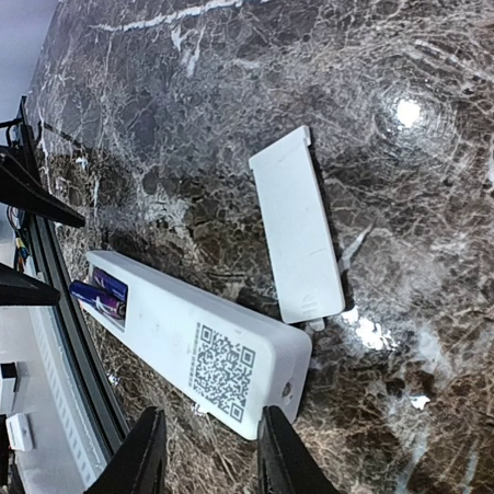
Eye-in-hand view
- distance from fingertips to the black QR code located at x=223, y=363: 2 centimeters
